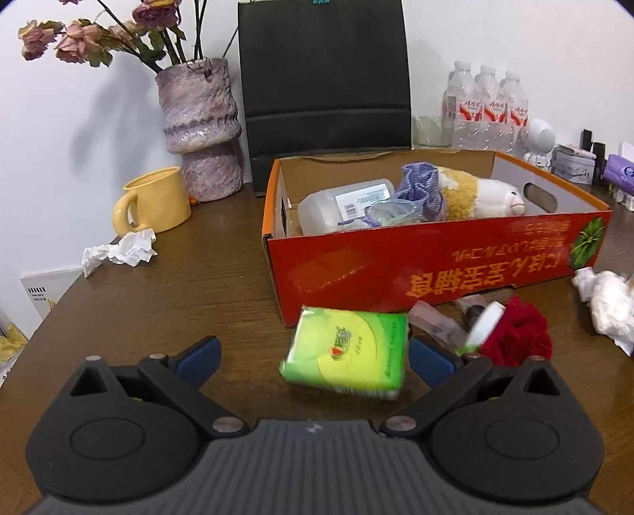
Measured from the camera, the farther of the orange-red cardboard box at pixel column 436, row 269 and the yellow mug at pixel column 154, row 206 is the yellow mug.
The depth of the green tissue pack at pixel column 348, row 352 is 15.7cm.
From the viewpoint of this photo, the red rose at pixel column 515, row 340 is 13.1cm away.
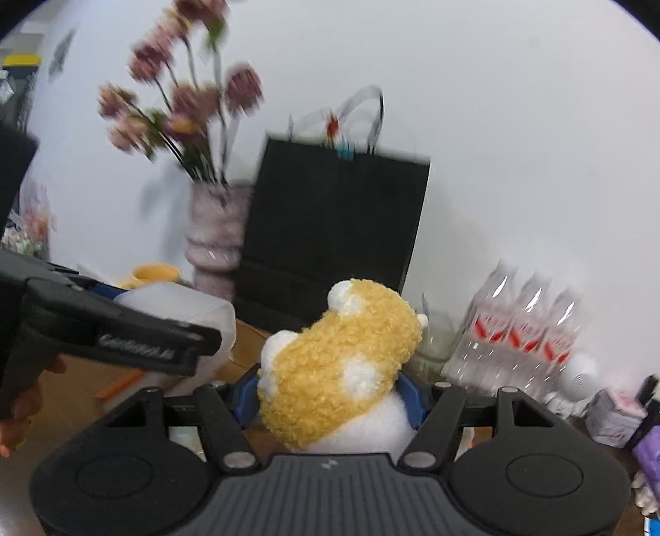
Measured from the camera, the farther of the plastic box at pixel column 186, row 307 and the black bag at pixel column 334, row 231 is the black bag.
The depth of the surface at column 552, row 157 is 35.5cm.
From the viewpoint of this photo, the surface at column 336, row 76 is 44.6cm away.
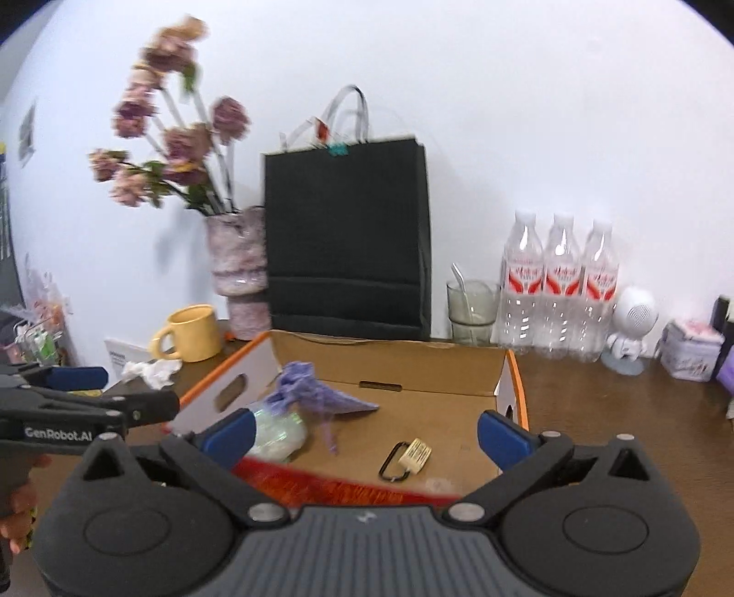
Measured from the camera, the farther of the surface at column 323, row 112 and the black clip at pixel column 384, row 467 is the surface at column 323, row 112.
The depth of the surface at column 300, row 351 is 47.6cm.
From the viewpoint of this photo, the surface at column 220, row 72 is 53.0cm away.
